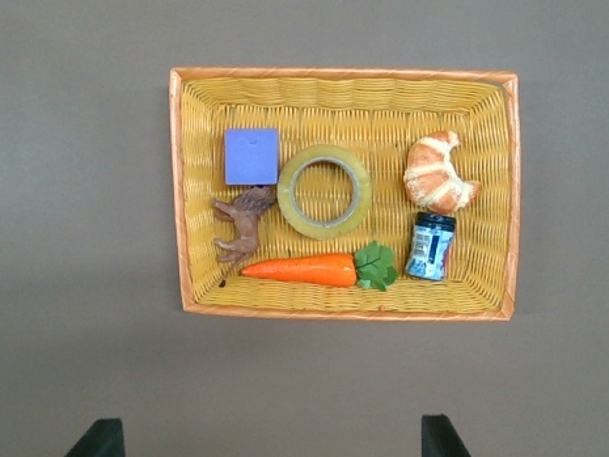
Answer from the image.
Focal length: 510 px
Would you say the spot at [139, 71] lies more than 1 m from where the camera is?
No

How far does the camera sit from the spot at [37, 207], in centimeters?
65.4 cm

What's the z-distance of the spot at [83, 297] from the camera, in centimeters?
66.3 cm

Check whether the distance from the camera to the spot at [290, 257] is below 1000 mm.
Yes

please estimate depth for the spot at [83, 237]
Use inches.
25.8 in

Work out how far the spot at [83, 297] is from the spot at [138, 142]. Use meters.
0.217 m

